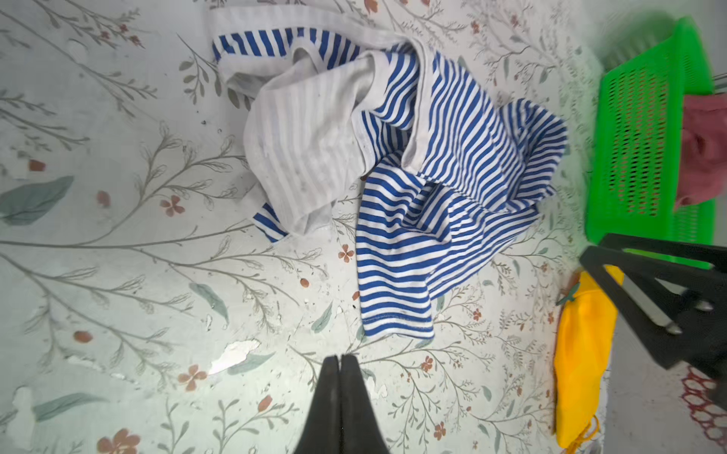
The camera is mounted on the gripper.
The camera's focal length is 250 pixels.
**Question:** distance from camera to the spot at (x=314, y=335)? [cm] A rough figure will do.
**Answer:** approx. 20cm

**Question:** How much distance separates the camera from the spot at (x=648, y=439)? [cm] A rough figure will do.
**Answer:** approx. 47cm

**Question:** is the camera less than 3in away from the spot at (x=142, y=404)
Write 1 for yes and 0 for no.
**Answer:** 0

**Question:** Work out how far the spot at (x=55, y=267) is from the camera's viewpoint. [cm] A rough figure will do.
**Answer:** approx. 13cm

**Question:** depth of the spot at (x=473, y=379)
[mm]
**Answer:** approx. 287mm

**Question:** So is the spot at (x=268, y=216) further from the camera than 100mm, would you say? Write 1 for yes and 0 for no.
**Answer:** 1

